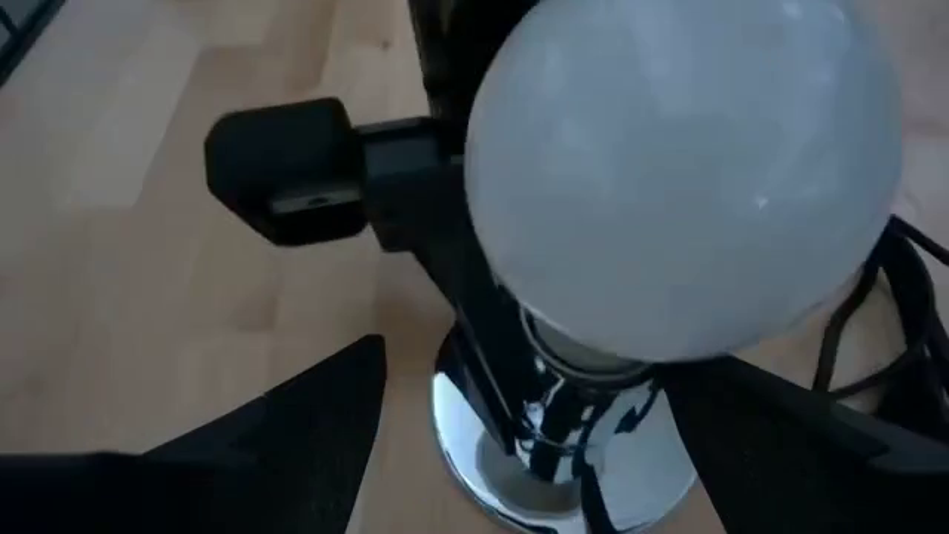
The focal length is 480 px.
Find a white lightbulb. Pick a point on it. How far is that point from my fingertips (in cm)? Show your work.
Where the fingertips would meet: at (524, 351), depth ≈ 10.9 cm
White lightbulb: at (684, 149), depth ≈ 6.1 cm
Ahead = object depth - fingertip depth = 6.1 - 10.9 = -4.8 cm
Right of the fingertips ≈ 1.6 cm
Down from the fingertips ≈ -3.4 cm
Straight-line distance = √(ahead² + right² + down²) = √((-4.8)² + 1.6² + (-3.4)²) = 6.1 cm
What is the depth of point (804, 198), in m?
0.061
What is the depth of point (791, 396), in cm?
7.5
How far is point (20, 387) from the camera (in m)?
0.197
